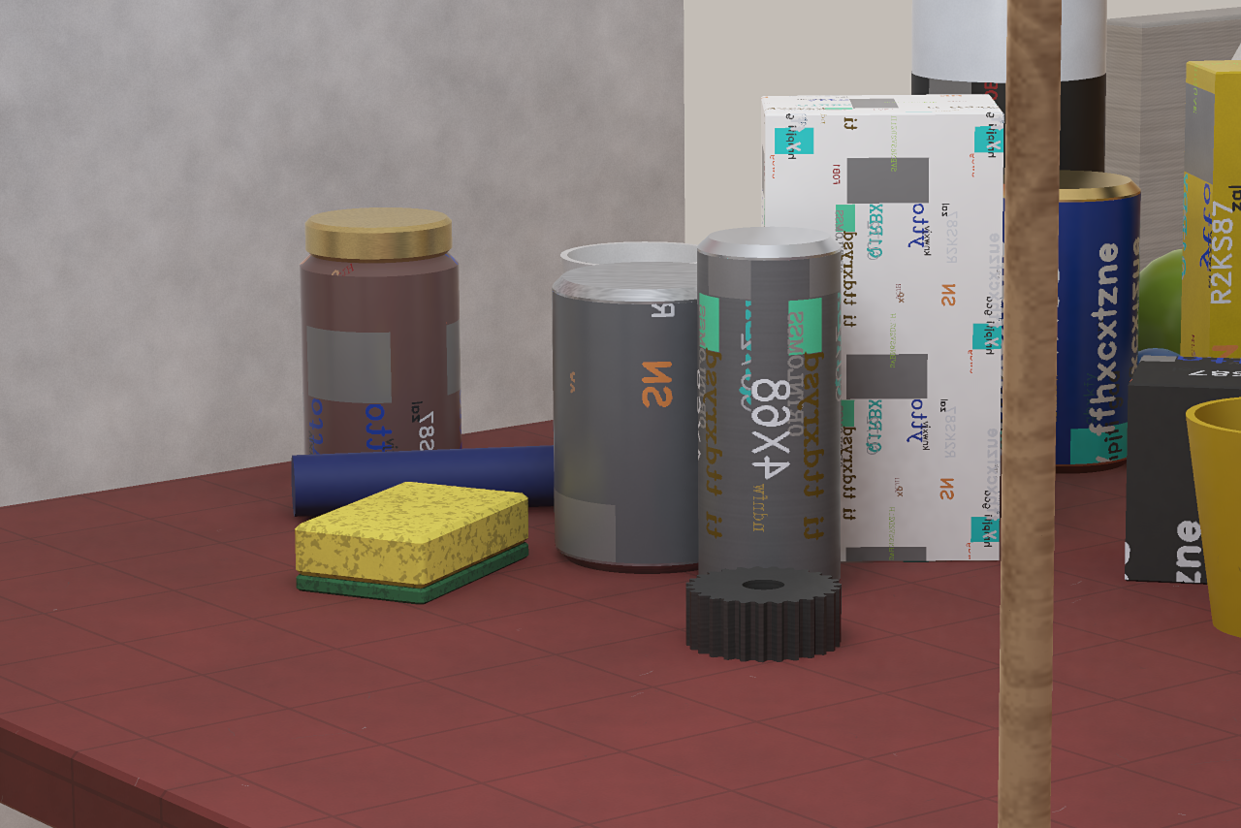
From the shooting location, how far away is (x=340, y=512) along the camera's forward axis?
4.869 ft

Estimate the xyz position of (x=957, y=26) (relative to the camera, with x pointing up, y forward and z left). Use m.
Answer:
(0.172, 1.735, -0.150)

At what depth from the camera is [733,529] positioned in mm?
1438

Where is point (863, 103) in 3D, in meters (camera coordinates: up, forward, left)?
(0.119, 1.501, -0.093)

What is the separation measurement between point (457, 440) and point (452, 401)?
1.8 cm

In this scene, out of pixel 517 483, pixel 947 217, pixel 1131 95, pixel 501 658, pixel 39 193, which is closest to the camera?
pixel 501 658

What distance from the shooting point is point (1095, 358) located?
164.9 centimetres

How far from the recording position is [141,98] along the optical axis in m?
1.97

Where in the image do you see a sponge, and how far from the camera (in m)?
(411, 542), 1.442 m

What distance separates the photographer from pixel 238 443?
6.672 feet

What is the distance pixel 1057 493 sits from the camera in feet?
5.33

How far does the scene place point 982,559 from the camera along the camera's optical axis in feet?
4.94

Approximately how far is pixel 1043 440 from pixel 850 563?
56.2 centimetres

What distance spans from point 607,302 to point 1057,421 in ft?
0.88

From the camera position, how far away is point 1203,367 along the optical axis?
1487mm

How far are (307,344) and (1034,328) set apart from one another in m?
0.75

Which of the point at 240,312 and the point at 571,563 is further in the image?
the point at 240,312

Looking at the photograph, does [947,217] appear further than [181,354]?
No
